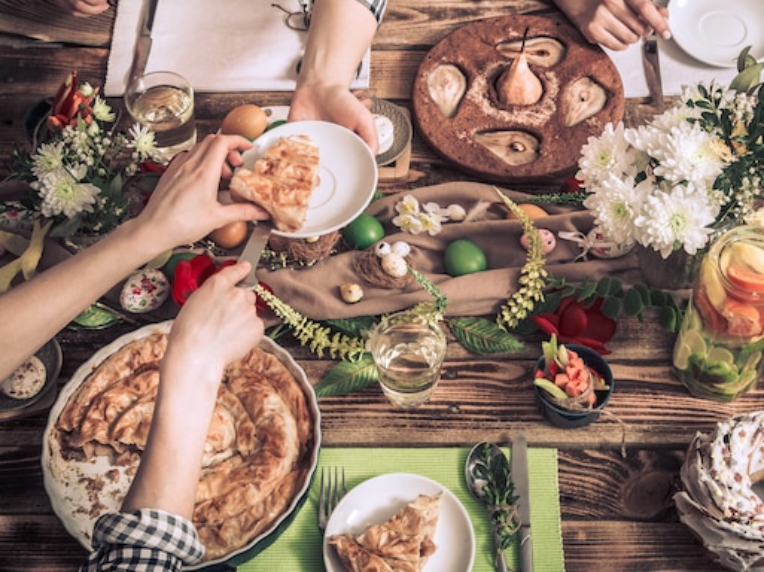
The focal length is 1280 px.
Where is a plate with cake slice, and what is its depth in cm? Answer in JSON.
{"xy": [307, 178], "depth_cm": 142.9}
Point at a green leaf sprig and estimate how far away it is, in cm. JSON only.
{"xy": [527, 273], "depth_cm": 145.2}
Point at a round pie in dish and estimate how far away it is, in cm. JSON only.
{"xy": [233, 453], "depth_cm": 130.5}
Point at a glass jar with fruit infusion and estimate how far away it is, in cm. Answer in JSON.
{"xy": [742, 312], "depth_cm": 127.9}
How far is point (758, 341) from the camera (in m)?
1.313
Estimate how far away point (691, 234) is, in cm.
126.7
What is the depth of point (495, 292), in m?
1.447
